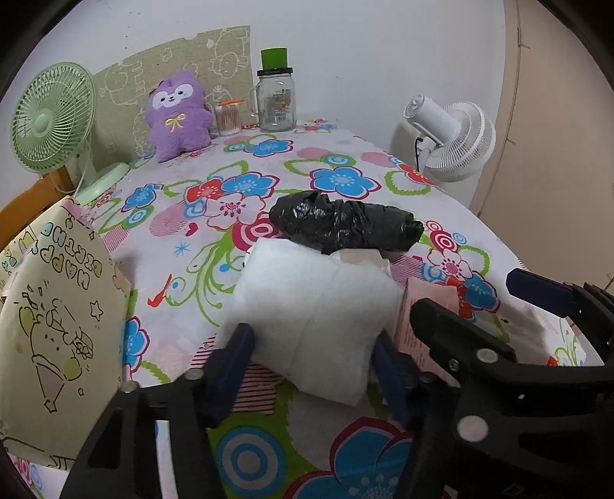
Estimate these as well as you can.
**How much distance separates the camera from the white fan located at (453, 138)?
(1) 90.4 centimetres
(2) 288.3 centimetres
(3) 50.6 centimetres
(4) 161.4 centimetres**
(3) 50.6 centimetres

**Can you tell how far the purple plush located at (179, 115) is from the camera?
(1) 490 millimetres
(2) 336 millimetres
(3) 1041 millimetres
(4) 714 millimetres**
(2) 336 millimetres

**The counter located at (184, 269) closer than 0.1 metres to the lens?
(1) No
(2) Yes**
(1) No

